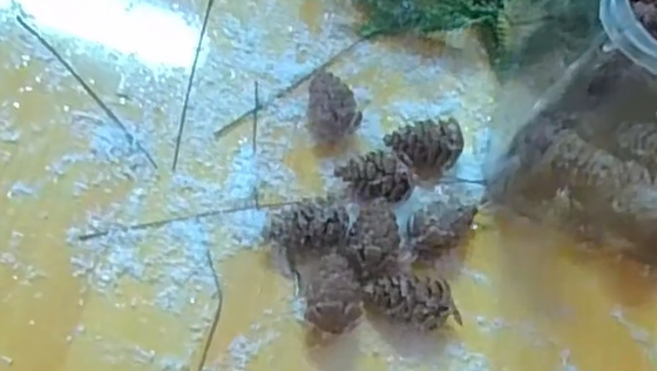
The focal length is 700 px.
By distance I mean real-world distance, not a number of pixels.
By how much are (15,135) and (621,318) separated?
28.4 centimetres

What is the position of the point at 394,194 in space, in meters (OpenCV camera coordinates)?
(0.030, 0.004, 0.311)

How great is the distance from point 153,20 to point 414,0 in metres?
0.132

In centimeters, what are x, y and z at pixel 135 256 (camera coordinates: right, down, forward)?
(-7.9, 2.9, 28.5)

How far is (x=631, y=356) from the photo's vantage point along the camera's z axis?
0.316m

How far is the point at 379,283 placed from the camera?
0.288m

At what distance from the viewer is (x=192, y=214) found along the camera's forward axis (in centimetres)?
29.8

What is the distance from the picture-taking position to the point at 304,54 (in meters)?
0.347

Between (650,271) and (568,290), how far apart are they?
0.151 feet

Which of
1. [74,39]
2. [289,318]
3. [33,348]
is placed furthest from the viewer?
[74,39]

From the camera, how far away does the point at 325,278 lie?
28.0 centimetres

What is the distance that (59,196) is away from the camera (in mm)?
289

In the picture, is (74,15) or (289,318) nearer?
(289,318)

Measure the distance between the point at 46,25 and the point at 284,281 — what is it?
16.3 cm

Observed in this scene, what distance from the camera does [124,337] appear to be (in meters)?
0.271

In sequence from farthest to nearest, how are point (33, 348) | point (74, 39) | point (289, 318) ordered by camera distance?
point (74, 39), point (289, 318), point (33, 348)

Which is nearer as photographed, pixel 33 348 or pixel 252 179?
pixel 33 348

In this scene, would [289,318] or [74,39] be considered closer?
[289,318]

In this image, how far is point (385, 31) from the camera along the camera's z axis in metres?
0.364

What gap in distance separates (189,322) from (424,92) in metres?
0.166

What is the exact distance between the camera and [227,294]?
0.942 ft

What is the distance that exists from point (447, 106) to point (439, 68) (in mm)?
23

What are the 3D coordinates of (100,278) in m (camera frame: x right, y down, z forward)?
(-0.091, 0.037, 0.278)
